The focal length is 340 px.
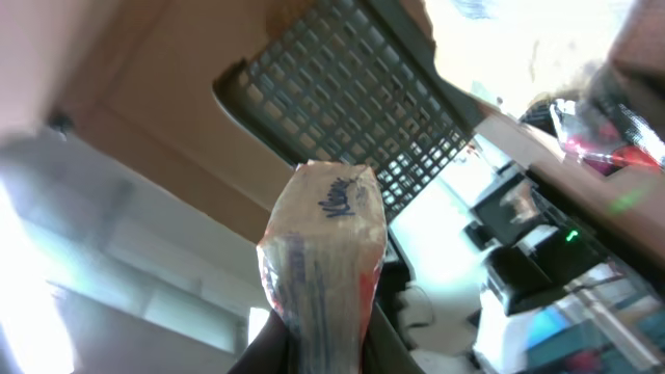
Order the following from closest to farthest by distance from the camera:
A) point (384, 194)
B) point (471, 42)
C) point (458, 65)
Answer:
point (471, 42), point (458, 65), point (384, 194)

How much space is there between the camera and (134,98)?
33.50 inches

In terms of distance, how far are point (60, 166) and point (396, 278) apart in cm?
258.2

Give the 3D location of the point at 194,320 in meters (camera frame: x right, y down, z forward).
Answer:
(-0.886, 0.885, 2.210)

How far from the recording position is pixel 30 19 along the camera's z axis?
1.917 feet

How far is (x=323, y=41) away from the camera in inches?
18.98

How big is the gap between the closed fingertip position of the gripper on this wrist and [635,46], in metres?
0.18

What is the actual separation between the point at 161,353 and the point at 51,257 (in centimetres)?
79.4

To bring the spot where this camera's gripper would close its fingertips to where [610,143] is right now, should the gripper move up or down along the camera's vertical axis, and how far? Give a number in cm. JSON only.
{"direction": "up", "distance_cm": 5.8}

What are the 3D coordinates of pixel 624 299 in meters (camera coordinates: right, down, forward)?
(0.384, 0.147, 0.433)

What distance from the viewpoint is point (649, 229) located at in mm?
313

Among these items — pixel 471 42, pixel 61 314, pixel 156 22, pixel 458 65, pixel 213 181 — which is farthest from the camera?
pixel 61 314

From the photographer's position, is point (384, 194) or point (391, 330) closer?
point (391, 330)

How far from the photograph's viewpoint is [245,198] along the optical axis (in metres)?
1.05

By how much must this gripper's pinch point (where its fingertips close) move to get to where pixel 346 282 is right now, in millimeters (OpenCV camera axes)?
(4, -14, -23)

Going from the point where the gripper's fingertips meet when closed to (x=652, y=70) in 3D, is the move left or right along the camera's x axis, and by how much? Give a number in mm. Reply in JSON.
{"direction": "right", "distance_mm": 153}

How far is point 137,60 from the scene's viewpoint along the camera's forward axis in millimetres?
803

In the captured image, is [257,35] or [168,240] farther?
[168,240]

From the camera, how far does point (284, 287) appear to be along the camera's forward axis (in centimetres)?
7.4

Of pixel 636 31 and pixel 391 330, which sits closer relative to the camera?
pixel 391 330

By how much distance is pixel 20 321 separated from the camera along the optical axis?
53.20 inches

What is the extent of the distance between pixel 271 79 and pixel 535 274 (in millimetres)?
453

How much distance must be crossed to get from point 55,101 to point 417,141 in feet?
2.89

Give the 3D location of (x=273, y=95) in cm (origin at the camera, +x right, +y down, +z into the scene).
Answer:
(-8.2, -13.6, 50.2)

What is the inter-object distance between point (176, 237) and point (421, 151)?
8.281 feet

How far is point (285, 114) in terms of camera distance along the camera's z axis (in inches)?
20.24

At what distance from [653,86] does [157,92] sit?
92.5 cm
